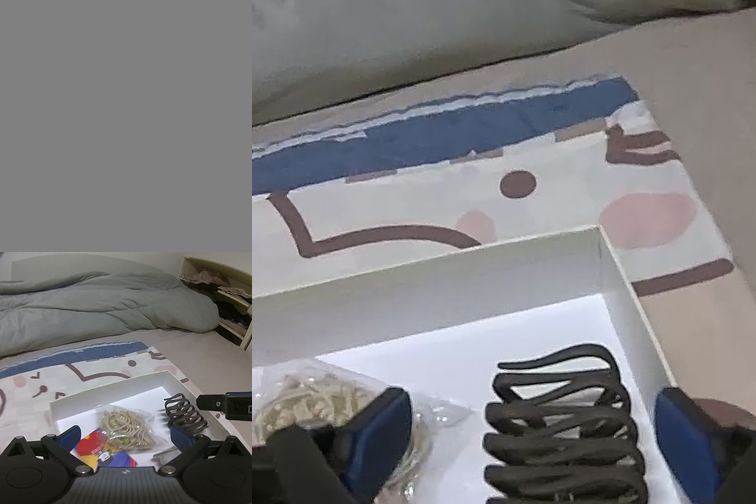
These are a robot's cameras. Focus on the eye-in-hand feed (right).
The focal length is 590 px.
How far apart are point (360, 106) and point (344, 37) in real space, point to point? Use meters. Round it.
around 0.07m

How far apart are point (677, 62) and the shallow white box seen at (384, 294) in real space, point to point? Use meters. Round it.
around 0.37m

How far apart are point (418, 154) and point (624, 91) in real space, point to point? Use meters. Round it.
around 0.18m

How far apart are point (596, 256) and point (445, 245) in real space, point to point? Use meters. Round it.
around 0.11m

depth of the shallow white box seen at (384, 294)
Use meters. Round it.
around 0.31m

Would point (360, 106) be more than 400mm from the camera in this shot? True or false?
true

